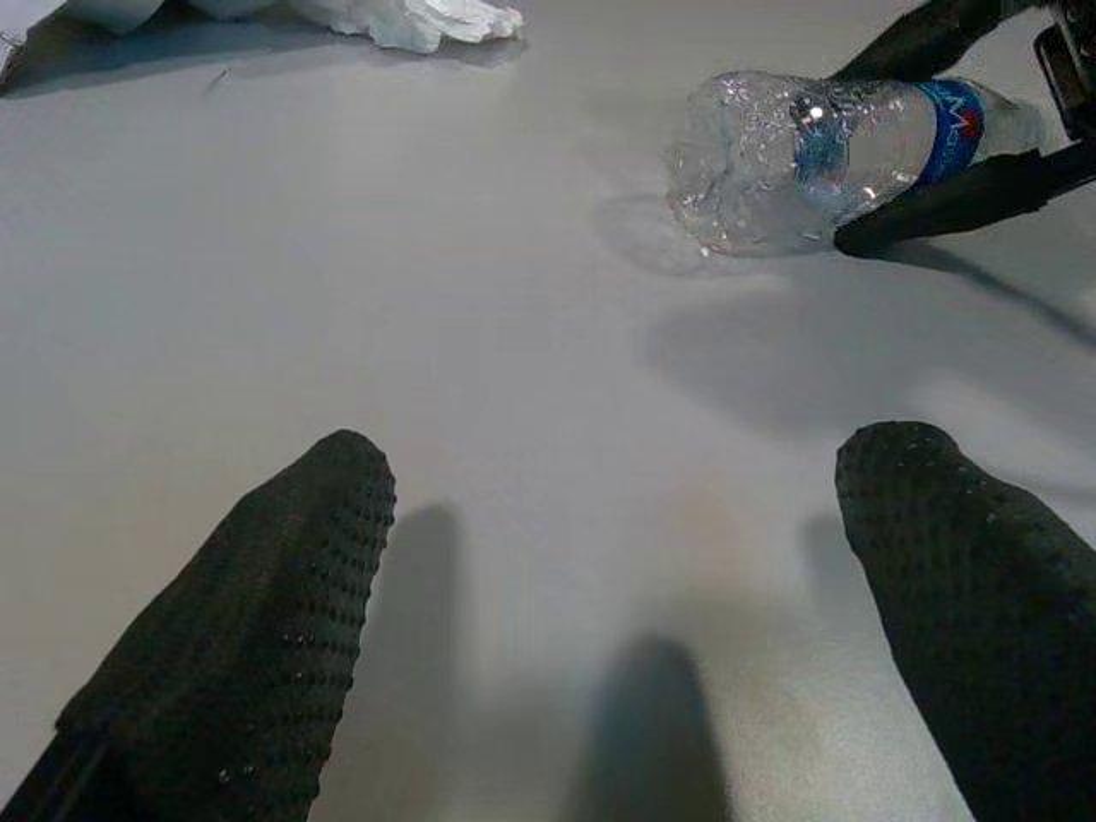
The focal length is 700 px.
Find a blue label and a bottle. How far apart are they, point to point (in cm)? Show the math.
Blue label: pixel (961, 119), depth ≈ 21.5 cm
Bottle: pixel (778, 161), depth ≈ 20.0 cm
Gap across the image ≈ 6.5 cm
Depth gap = 21.5 - 20.0 = 1.5 cm
Straight-line distance = sqrt(gap across the image^2 + depth gap^2) = sqrt(6.5^2 + 1.5^2) = 6.7 cm
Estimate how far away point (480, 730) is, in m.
0.105
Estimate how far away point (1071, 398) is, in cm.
18.9
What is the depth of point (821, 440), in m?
0.161
